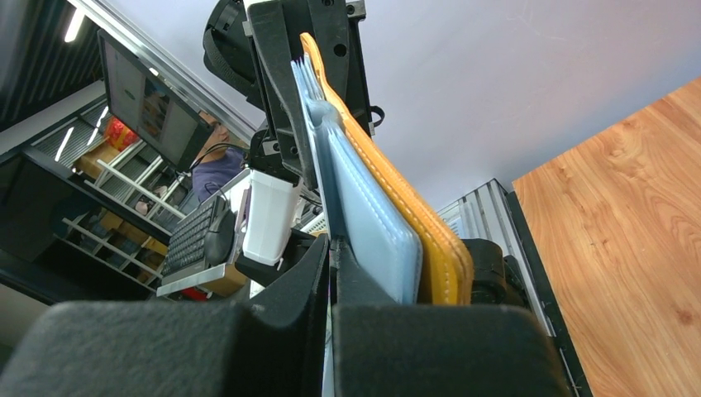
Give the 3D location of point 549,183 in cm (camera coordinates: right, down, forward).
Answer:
(36.0, -2.4, 62.9)

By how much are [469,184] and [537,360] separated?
773mm

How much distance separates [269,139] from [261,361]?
22.2 centimetres

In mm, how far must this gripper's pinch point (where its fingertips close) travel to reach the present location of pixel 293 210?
304

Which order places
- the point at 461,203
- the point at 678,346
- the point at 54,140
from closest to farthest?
the point at 678,346 → the point at 461,203 → the point at 54,140

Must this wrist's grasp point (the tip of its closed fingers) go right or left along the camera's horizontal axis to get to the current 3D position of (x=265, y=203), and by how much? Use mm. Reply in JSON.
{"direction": "left", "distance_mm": 93}

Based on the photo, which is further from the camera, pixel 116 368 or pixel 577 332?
pixel 577 332

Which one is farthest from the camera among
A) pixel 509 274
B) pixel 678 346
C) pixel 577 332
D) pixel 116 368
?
pixel 509 274

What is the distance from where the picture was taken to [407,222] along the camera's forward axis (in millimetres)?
83

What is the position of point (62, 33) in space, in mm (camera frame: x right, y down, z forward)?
(-2739, -1567, 3386)

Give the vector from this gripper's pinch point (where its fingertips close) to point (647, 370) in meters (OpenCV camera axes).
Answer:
(0.323, 0.163, 0.223)

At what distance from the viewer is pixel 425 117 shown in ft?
2.232

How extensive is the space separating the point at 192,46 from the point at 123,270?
4450 mm

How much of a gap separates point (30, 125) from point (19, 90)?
1.650 feet

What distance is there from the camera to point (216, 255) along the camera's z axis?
0.578 meters

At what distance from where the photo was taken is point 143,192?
156.02 inches

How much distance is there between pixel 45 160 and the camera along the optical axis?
378.8 centimetres

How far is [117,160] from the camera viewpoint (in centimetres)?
399.7

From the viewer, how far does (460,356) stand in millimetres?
31

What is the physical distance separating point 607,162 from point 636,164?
0.137 feet

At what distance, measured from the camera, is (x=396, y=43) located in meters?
0.605

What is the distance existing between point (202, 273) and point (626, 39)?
790 mm

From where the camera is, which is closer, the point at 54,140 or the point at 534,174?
the point at 534,174

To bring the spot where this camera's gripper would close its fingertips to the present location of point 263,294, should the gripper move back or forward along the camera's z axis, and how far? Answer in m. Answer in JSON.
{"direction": "back", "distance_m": 0.064}

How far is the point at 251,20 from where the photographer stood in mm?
208

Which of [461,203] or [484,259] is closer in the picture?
[484,259]

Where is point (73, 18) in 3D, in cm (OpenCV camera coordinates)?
(-262.2, -170.1, 336.8)
